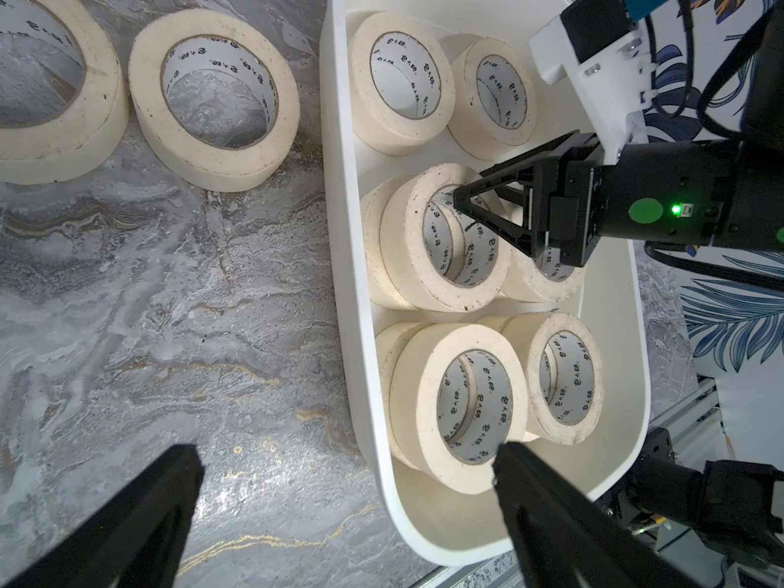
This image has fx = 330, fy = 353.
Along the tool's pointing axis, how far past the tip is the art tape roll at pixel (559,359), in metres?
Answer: 0.205 m.
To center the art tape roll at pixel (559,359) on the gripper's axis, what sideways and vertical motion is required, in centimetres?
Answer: Right 21.9 cm; down 13.7 cm.
